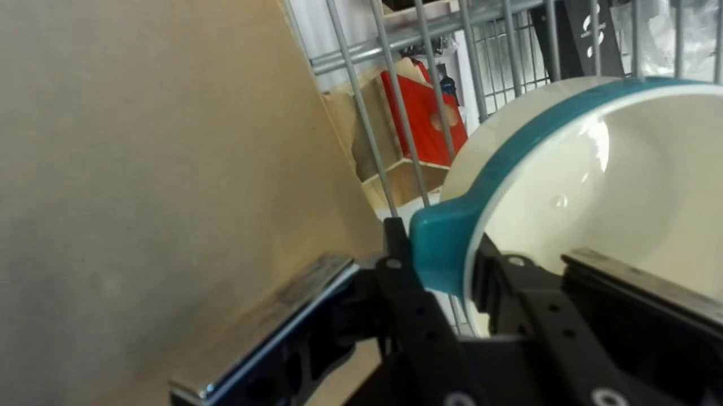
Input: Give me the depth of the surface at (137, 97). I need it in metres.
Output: 0.176
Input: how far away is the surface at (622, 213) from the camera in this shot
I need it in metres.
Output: 0.195
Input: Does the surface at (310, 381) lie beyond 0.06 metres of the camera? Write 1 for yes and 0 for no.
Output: 1
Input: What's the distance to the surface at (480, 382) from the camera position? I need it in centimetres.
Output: 7.5
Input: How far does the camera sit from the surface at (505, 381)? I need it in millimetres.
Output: 86
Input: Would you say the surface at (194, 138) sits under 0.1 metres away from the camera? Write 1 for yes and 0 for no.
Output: 0
